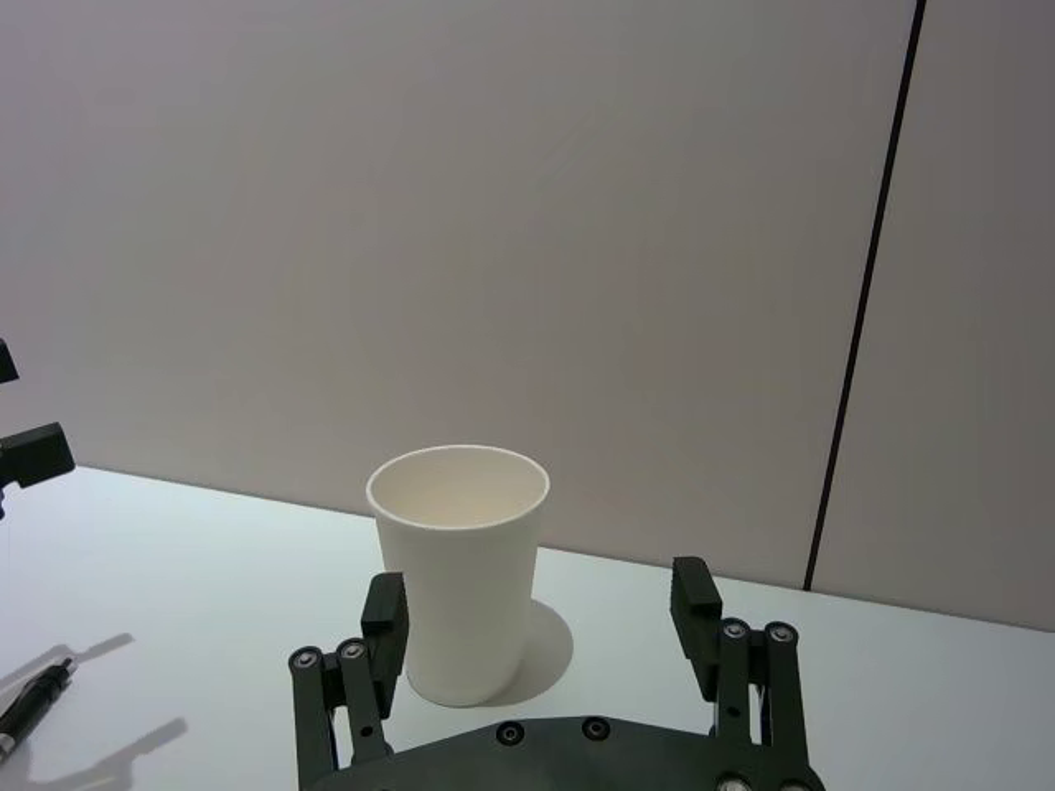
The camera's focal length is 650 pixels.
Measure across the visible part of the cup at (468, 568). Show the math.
Physical size: about 13.8 cm
Edge pixels: (452, 446), (487, 705)
Apparent size = sqrt((487 - 452)^2 + (705 - 446)^2) = 261 px
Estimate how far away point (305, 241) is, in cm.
43.7
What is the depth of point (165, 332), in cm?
50.3
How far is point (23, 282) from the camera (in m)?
0.527
